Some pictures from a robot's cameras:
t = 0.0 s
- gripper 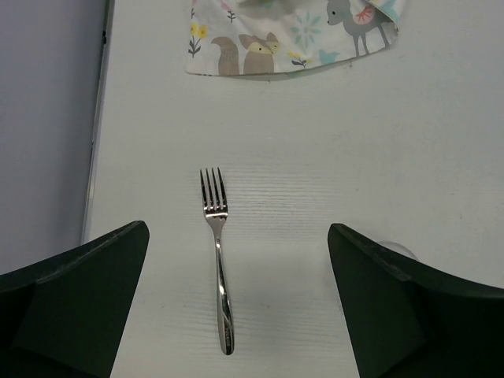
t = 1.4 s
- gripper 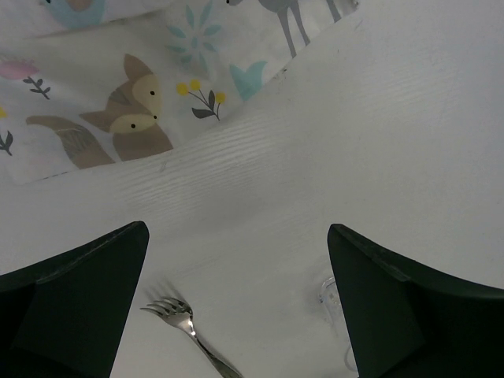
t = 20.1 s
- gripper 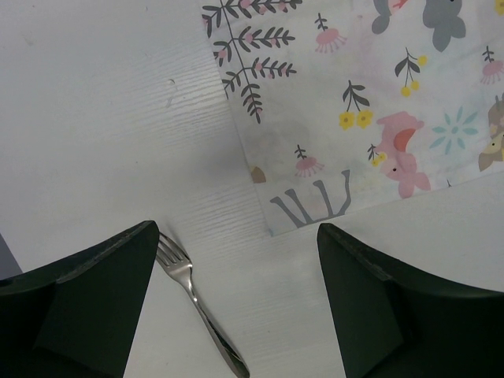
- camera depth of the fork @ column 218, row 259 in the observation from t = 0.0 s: 327 millimetres
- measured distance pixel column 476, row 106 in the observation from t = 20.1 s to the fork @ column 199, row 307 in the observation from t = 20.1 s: 300 millimetres
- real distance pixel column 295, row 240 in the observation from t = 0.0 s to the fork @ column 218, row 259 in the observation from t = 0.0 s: 85 millimetres
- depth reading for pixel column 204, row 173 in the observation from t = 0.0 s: 343 millimetres
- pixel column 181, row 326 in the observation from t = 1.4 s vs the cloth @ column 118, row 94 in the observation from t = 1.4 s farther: Pixel column 181, row 326 in the observation from t = 1.4 s
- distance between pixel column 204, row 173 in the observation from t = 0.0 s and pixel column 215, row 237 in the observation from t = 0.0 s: 71 millimetres
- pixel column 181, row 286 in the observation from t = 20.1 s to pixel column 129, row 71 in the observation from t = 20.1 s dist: 193 millimetres
